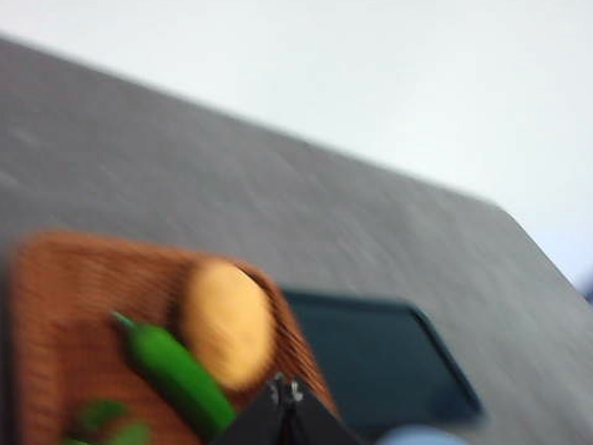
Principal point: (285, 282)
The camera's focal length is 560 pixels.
Estimate the position of the green pepper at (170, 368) with respect to the gripper's fingertips: three numbers x, y, z in inches, camera axes x right, y down, z forward.
[-2.9, 1.1, 9.0]

how far away is the potato from the gripper's fingertips in x, y and z? use inches and camera axes x right, y down, z forward, measuring from the fingertips.
[-1.5, 0.2, 9.5]

